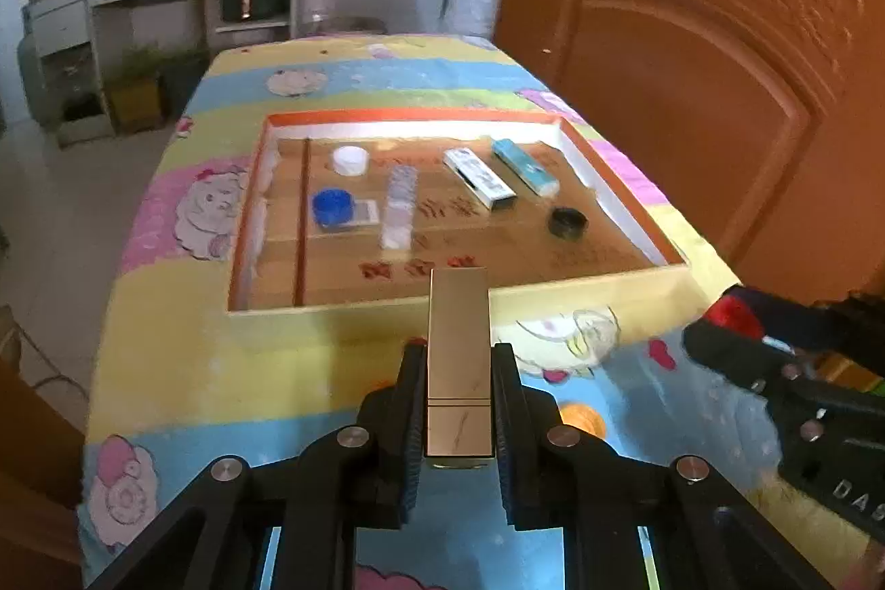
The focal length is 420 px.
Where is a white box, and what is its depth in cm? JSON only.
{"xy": [478, 177], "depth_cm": 34.3}
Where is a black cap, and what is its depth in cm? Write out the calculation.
Pixel: (568, 223)
Opposite edges: (547, 218), (586, 229)
Size in the image = √((586 - 547)² + (229 - 218)²) = 41 px
Physical size ≈ 3.2 cm
Distance = focal length · physical size / size in the image = 420 · 3.2 / 41 = 32.8 cm
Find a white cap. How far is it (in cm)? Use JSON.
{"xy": [351, 160], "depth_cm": 33.7}
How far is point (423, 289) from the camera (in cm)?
24.7
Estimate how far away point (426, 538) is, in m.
0.156
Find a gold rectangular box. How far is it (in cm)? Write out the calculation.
Pixel: (460, 346)
Opposite edges: (426, 365), (490, 365)
Size in the image = 490 - 426 = 64 px
Physical size ≈ 1.8 cm
Distance = focal length · physical size / size in the image = 420 · 1.8 / 64 = 11.8 cm
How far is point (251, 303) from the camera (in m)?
0.219
